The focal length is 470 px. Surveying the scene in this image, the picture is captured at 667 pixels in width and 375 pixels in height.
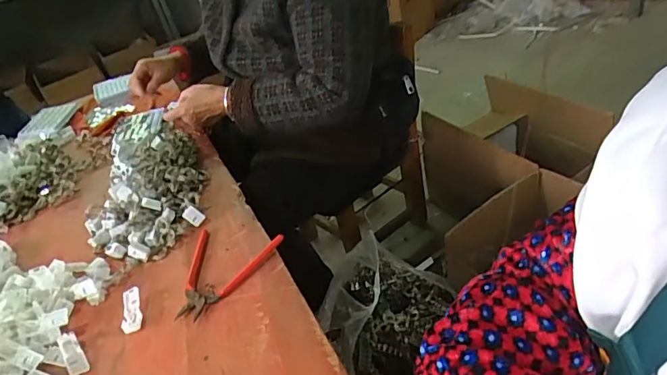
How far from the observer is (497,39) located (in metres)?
2.241

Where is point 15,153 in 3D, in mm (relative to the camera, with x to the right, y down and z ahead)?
(-606, -65, 903)

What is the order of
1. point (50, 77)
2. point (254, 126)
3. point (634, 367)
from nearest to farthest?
1. point (634, 367)
2. point (254, 126)
3. point (50, 77)

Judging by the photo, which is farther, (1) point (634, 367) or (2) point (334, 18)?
(2) point (334, 18)

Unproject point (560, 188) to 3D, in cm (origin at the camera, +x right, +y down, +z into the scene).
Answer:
(43.9, 0.2, 91.6)

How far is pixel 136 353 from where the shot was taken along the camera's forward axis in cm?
52.1

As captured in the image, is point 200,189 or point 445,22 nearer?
point 200,189

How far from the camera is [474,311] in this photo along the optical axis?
1.067ft

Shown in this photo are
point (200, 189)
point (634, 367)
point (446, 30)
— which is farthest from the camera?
point (446, 30)

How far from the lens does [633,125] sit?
0.905ft

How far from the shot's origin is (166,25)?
224.3 centimetres

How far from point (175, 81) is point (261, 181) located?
0.364 m

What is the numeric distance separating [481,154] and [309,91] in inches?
25.69

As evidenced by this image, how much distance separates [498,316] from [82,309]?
1.648 feet

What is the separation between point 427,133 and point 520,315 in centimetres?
90.2

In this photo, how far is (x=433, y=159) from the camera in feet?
4.135

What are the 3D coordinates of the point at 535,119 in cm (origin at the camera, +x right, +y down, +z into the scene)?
(54.2, -18.2, 127.5)

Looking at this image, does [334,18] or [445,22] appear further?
[445,22]

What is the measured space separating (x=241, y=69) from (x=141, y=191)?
0.310m

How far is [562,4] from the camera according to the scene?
217.5cm

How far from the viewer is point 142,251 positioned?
24.93 inches

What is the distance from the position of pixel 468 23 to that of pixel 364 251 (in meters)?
1.917

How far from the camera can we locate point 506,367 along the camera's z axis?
0.296m
